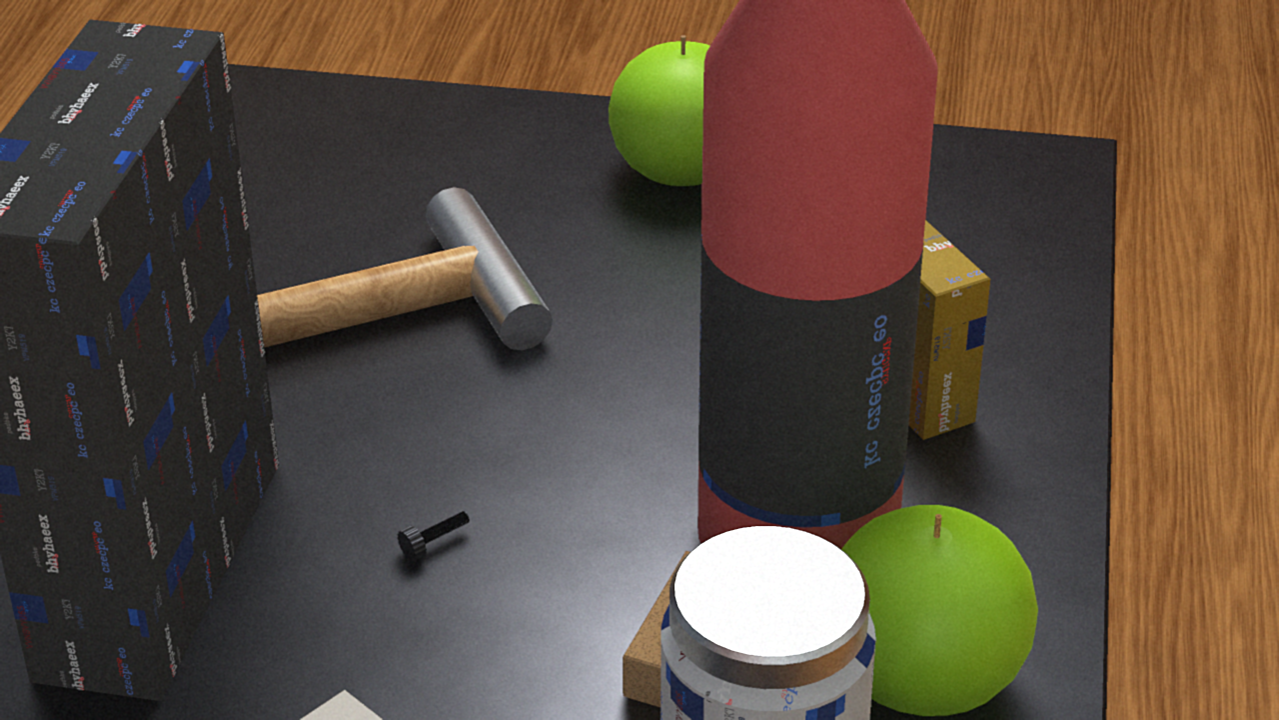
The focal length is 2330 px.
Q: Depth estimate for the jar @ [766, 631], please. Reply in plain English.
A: From the viewpoint of this photo, the jar @ [766, 631] is 29.5 inches away.
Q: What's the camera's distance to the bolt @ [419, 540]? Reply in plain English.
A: In camera coordinates, the bolt @ [419, 540] has a depth of 39.1 inches.
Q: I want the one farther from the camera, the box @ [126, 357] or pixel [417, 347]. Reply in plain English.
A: Between pixel [417, 347] and the box @ [126, 357], the one that lies farther from the camera is pixel [417, 347].
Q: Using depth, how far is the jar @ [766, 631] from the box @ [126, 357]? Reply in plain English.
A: Taking depth into account, the jar @ [766, 631] and the box @ [126, 357] are 10.6 inches apart.
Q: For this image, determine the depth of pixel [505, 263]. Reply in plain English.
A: The z-distance from the camera to pixel [505, 263] is 44.6 inches.
